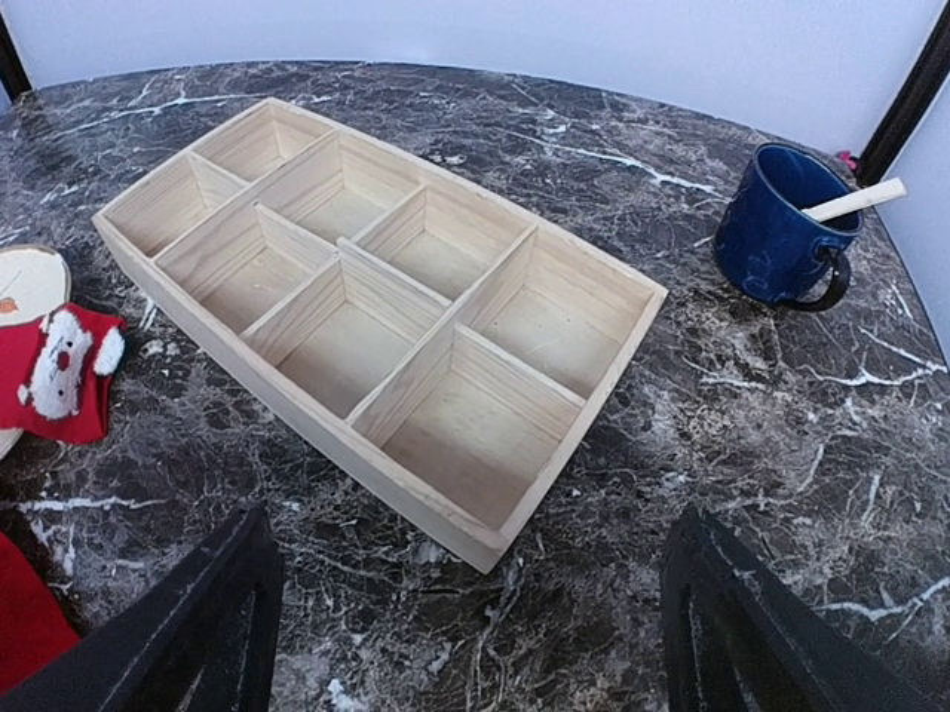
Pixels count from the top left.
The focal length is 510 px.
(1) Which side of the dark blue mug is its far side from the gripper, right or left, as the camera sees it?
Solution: right
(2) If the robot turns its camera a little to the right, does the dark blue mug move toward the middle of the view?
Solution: yes
